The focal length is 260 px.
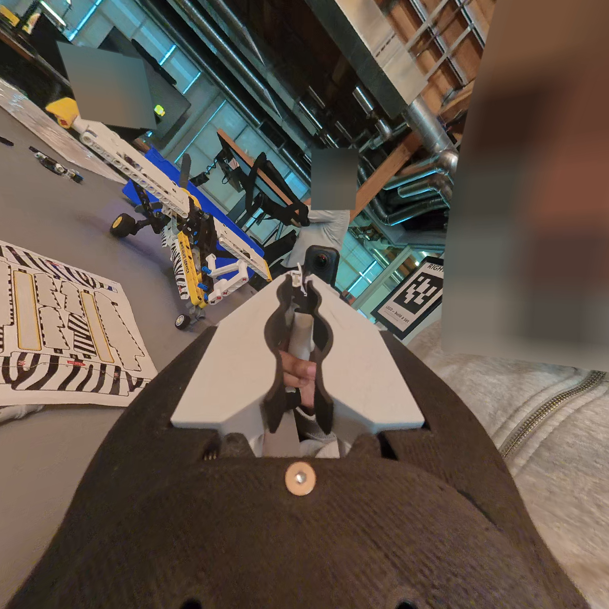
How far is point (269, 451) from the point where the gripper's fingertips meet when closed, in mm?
144

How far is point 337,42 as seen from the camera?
7.569 ft

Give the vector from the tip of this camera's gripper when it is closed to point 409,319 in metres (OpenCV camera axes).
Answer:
(0.339, 0.064, 0.673)

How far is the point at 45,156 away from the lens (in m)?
0.34

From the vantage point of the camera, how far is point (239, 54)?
427.1 centimetres

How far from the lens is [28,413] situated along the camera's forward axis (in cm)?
10.7

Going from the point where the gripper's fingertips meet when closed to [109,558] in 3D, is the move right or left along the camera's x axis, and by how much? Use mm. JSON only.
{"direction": "left", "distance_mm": 31}

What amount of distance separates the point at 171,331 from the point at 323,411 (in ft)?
0.69

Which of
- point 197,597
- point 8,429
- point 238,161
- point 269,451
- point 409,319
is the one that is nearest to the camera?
point 197,597

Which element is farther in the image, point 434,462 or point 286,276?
point 286,276

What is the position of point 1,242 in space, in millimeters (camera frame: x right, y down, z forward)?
(-205, -42, 173)

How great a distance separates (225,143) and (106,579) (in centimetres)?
199.0

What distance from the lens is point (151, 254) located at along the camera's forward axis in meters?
0.36

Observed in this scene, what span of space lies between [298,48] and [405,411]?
16.407 feet

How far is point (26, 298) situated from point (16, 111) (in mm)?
524

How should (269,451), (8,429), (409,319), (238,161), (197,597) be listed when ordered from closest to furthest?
(197,597) → (8,429) → (269,451) → (409,319) → (238,161)

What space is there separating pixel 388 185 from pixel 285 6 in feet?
8.24

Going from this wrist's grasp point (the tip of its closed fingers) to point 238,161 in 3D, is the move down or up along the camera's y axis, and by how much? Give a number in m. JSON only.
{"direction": "up", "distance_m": 0.951}

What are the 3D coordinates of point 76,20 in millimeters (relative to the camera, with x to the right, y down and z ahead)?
(-4244, -5283, 4752)

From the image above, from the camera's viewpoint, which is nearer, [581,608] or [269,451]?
[581,608]

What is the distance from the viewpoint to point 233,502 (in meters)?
0.05

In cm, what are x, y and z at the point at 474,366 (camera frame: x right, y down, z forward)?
(17.0, 6.2, 25.6)

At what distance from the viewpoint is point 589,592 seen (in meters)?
0.12

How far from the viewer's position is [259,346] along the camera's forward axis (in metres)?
0.09

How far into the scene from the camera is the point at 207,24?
13.361ft

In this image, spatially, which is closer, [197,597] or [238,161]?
[197,597]
